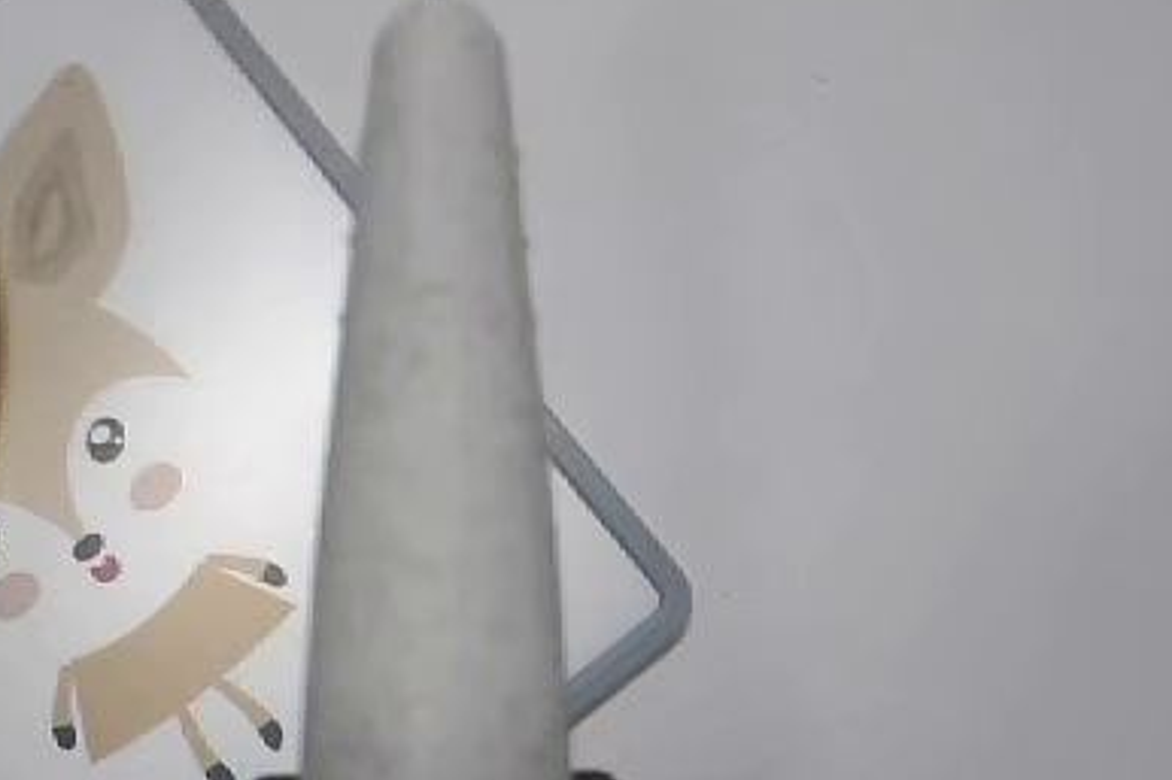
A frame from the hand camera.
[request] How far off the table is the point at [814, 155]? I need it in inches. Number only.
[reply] 0.0
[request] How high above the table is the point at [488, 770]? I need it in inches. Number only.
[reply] 10.4
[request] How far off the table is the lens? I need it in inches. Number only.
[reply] 14.2
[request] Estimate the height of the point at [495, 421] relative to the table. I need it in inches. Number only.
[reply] 9.9
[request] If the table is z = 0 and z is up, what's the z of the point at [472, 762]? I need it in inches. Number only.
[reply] 10.4
